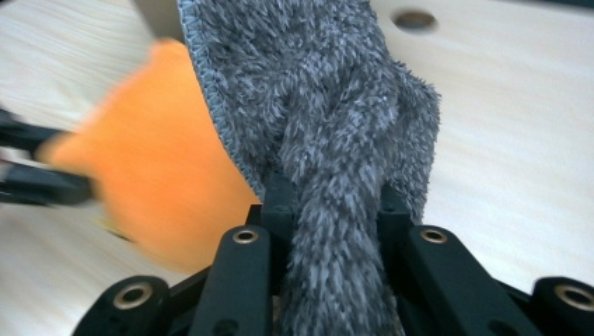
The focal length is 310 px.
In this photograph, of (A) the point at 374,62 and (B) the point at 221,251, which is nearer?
(B) the point at 221,251

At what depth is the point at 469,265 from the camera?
6.2 centimetres

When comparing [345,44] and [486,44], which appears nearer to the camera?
[345,44]

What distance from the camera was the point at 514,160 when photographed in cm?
23.8

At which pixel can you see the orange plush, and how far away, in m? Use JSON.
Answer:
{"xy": [153, 161], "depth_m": 0.139}

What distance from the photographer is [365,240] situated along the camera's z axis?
0.239ft

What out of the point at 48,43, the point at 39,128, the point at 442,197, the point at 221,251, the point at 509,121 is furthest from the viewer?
the point at 48,43

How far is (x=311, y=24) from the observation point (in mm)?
112

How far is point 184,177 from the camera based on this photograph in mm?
122

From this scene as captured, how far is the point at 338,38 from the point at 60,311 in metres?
0.233

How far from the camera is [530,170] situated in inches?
9.13

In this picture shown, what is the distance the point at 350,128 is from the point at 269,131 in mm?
28

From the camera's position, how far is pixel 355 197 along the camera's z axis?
77 mm

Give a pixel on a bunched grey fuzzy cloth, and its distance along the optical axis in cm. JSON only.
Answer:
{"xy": [330, 140], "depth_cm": 8.9}

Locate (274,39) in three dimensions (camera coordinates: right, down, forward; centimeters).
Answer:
(-0.8, -4.8, 11.2)

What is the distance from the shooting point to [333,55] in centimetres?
9.9

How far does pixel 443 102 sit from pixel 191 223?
249 mm

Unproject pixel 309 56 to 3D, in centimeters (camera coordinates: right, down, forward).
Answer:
(0.5, -3.8, 10.2)

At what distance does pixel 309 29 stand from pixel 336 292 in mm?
91
